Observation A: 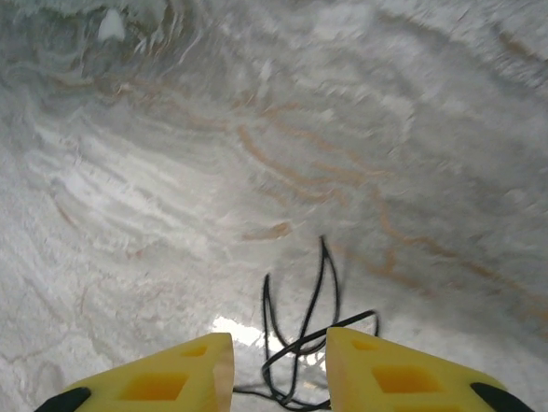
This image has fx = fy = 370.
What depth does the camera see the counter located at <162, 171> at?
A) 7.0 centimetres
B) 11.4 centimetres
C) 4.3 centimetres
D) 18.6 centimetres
D)
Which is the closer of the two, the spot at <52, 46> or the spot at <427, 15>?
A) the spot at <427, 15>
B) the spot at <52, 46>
A)
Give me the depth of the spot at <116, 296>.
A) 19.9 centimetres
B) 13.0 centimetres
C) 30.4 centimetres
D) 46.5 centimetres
A)
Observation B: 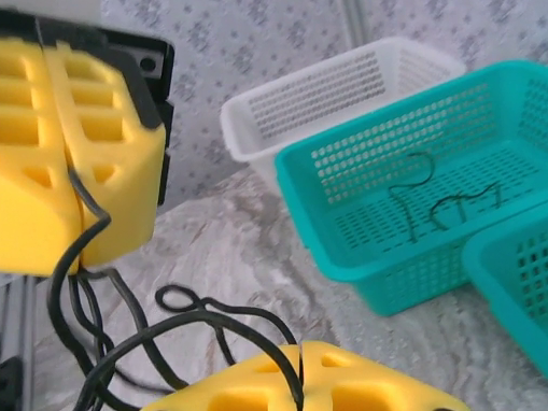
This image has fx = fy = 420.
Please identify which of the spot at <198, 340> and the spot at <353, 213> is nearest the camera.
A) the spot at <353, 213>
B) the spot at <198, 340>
B)
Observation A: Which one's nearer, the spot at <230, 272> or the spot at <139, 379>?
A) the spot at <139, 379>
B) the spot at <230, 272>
A)
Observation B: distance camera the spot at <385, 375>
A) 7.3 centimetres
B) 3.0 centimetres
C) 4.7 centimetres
A)
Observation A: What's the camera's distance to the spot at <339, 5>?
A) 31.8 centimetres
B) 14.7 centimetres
B)
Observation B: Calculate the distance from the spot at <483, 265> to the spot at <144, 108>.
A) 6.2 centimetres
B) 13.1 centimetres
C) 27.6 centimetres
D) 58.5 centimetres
C)
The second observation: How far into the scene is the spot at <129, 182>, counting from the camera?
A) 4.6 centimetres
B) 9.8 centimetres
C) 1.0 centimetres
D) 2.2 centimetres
B)
